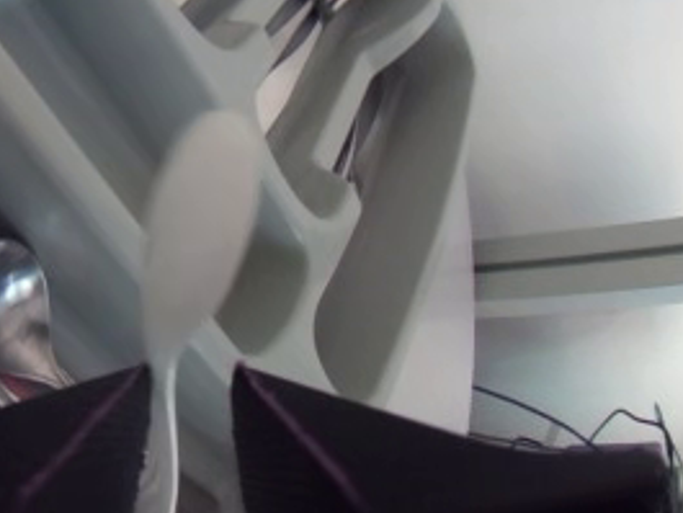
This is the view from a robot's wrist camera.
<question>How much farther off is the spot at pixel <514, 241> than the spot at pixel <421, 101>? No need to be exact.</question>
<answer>20 cm.</answer>
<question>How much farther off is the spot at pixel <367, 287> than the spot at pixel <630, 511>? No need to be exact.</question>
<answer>20 cm.</answer>
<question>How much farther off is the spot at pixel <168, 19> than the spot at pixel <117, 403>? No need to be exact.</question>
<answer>6 cm.</answer>
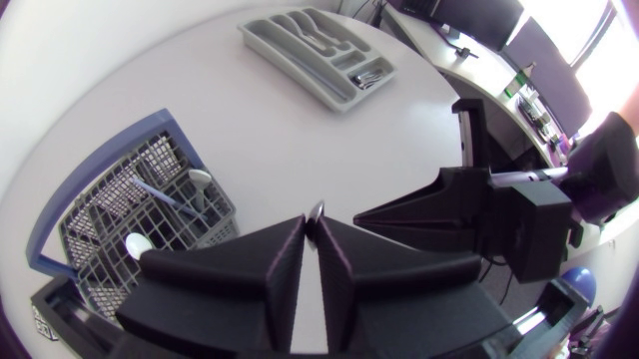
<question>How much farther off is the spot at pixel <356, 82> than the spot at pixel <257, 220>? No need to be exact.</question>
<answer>19 cm.</answer>
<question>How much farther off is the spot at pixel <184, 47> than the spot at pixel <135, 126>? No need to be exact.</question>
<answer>35 cm.</answer>
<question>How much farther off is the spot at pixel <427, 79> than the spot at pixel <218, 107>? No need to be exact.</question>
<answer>24 cm.</answer>
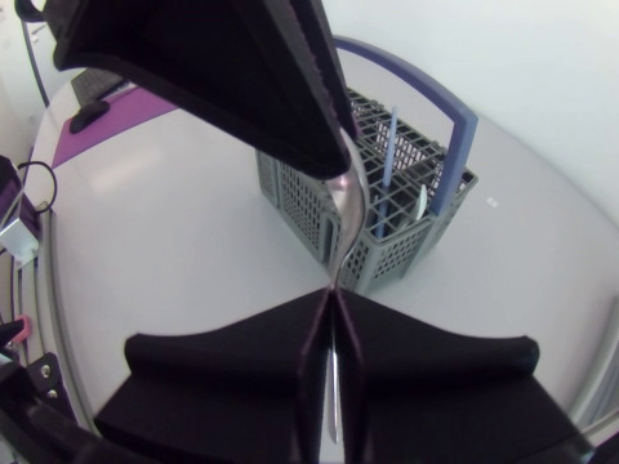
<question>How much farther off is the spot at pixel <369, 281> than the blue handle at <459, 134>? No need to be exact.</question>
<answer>10 cm.</answer>
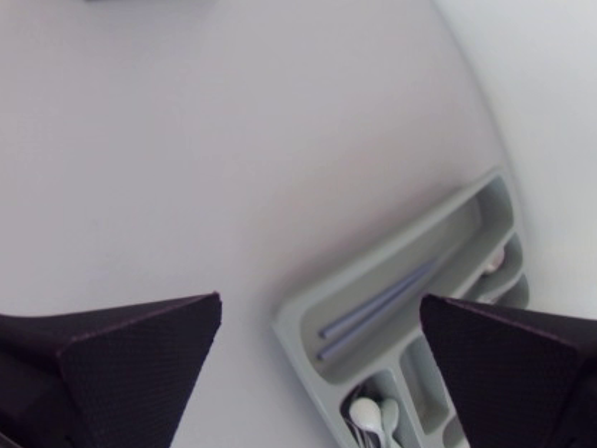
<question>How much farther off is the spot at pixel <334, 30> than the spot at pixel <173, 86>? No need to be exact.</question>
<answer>10 cm.</answer>
